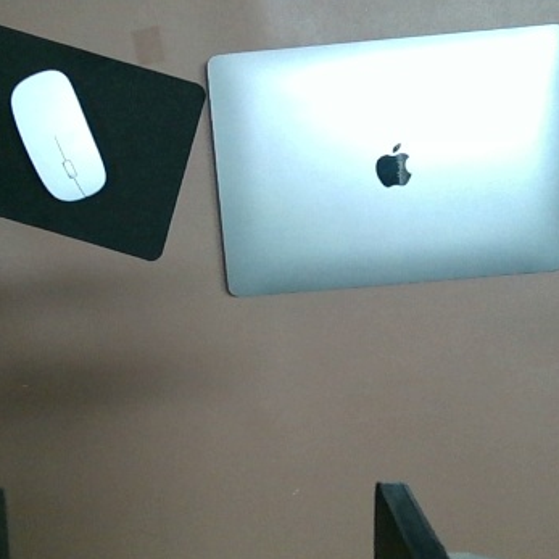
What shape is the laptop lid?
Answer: It is a rectangle with rounded corners.
the white mouse at pixel column 60, row 136 how wide
Answer: 6 cm
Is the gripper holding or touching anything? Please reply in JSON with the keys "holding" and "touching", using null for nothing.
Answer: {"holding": null, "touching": null}
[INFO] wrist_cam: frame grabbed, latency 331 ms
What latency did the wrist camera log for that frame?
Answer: The logged latency was 331 ms.
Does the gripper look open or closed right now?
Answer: The gripper looks open, with its dark fingers set wide apart at the bottom of the view.
Longest side of the white mouse at pixel column 60, row 136 — how long?
Answer: 11 cm
